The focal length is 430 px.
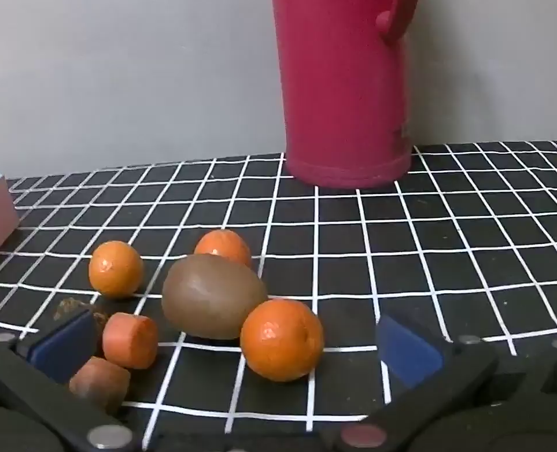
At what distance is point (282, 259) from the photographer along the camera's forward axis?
0.32 m

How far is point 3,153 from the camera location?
0.55 meters

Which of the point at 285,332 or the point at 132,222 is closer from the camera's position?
the point at 285,332

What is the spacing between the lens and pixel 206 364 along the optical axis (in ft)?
0.76

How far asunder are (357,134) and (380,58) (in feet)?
0.24

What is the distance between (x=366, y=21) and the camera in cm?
32.8

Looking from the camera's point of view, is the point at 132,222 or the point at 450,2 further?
the point at 450,2

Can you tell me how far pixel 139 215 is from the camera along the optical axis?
393 mm

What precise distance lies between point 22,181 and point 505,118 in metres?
0.64

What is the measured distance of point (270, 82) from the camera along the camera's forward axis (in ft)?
1.58

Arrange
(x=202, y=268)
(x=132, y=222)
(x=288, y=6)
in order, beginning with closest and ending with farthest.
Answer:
(x=202, y=268), (x=288, y=6), (x=132, y=222)

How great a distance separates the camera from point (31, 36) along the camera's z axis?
46.3cm

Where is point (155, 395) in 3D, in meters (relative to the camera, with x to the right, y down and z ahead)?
(-0.064, 0.091, 0.211)

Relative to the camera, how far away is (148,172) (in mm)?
484

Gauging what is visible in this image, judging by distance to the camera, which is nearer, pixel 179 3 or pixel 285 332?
pixel 285 332

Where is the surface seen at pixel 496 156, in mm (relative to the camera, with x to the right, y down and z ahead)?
(249, -76, 440)

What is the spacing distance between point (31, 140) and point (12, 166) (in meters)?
0.06

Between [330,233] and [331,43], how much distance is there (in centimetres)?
16.1

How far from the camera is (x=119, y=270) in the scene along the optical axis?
0.879 feet

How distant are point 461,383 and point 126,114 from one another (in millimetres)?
523

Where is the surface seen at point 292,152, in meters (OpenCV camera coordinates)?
(0.015, -0.074, 0.428)

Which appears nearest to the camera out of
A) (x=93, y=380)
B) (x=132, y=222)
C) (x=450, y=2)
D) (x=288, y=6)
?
(x=93, y=380)

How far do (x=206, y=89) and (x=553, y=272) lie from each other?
414 millimetres
